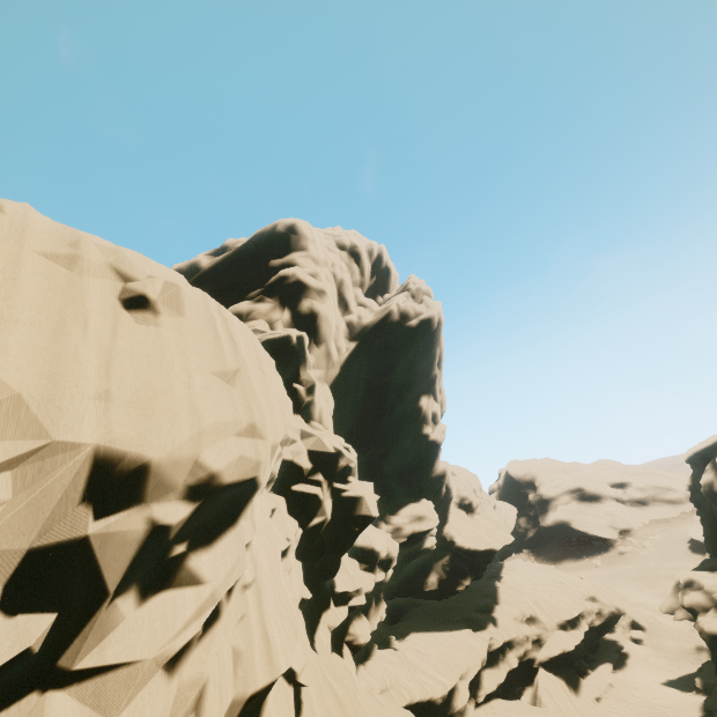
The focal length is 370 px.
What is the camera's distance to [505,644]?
109ft

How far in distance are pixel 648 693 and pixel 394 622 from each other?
23.2 metres

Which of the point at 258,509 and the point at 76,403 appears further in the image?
the point at 258,509

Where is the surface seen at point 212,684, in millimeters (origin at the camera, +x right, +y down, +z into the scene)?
(-2330, 5191, 5896)

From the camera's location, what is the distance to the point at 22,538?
4.45m

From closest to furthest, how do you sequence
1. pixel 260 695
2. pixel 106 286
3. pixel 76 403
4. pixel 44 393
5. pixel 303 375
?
pixel 44 393 → pixel 76 403 → pixel 260 695 → pixel 106 286 → pixel 303 375

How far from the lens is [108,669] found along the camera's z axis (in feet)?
16.3

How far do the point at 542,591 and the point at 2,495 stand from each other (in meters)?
49.8

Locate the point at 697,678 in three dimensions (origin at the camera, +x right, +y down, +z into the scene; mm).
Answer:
(28630, 26970, 30922)

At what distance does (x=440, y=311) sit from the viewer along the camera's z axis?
37.9m

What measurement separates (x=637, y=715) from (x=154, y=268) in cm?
4631

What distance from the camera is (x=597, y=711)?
30410 millimetres

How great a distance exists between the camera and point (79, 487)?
5015mm

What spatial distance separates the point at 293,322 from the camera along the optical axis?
2482cm

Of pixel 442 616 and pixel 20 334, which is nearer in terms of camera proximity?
pixel 20 334

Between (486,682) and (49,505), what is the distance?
3655cm

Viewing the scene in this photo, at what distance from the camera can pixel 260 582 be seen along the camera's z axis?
26.4 feet

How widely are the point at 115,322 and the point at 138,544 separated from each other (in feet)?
15.9

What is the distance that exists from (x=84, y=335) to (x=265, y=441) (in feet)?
13.2

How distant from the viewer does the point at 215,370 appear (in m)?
8.60

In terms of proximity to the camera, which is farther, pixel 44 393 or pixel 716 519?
pixel 716 519

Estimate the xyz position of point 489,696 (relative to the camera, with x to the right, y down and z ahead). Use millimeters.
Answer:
(10751, 27688, 30116)

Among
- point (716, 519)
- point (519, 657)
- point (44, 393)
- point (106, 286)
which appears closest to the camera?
point (44, 393)
